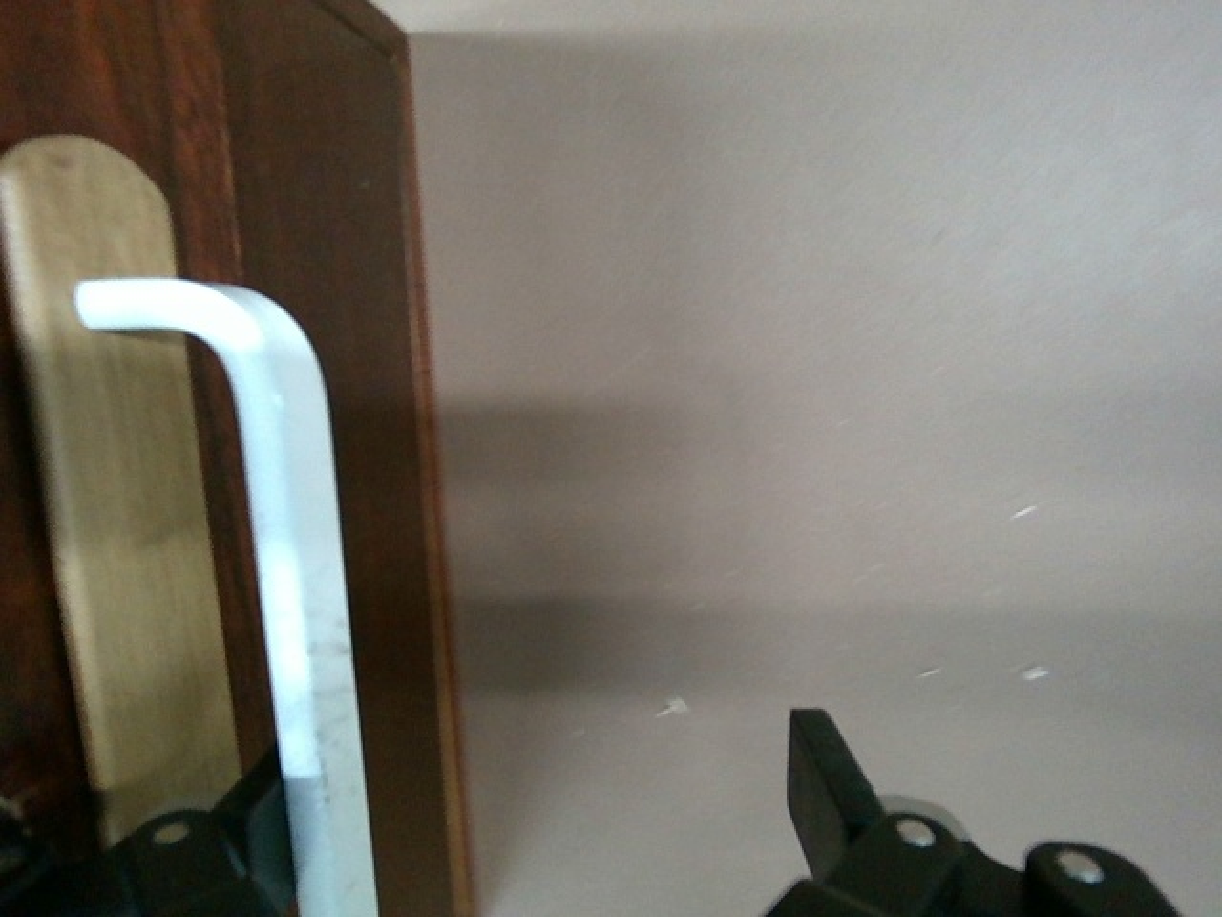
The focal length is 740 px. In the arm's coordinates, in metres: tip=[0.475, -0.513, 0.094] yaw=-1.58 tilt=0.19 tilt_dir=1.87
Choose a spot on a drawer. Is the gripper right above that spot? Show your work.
Drawer: at (325, 230)
Going straight down, the gripper lands at: (641, 597)
Gap right in the image: about -0.072 m
Gap up in the image: about 0.120 m
Image right, in the arm's axes = (cos(yaw), sin(yaw)) = (cos(-1.58), sin(-1.58)) = (-0.009, -1.000)
Image up, in the arm's axes = (-sin(yaw), cos(yaw)) = (1.000, -0.009)
Move = gap right * image right + gap up * image up = -0.072 * (-0.009, -1.000) + 0.120 * (1.000, -0.009) = (0.121, 0.071) m
Target = tip + move = (0.475, -0.513) + (0.121, 0.071) = (0.596, -0.442) m
Length of the move = sqrt(0.121^2 + 0.071^2) = 0.140 m
Lined up (within 0.02 m)? 0.140 >= 0.02, so no
